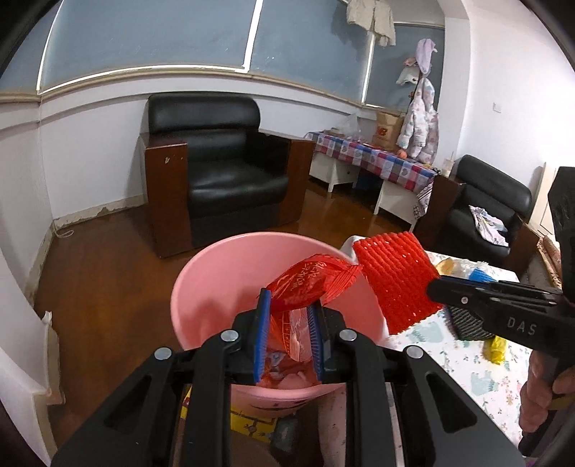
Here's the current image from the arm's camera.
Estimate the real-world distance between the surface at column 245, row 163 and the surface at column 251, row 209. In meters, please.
Best guess: 0.353 meters.
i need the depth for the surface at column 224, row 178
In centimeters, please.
It's 102.3 centimeters away.
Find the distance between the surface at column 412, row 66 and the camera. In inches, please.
Looks like 54.3 inches.
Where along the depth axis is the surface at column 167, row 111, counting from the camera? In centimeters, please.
It's 103.8 centimeters away.
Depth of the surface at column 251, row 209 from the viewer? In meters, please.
Close to 1.150 meters.
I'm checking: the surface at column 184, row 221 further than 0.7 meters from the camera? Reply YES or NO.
YES
